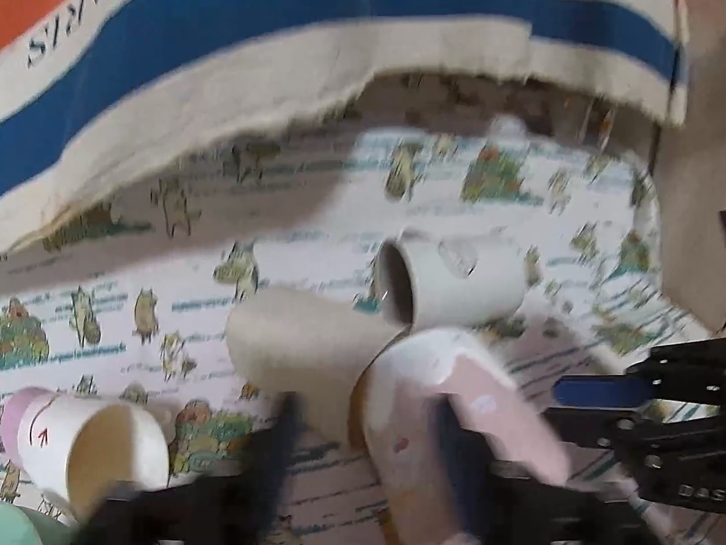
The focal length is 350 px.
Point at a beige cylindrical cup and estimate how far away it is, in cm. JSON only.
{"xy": [430, 282], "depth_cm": 24.6}
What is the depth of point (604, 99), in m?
0.280
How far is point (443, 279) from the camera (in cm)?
25.0
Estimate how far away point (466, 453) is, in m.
0.086
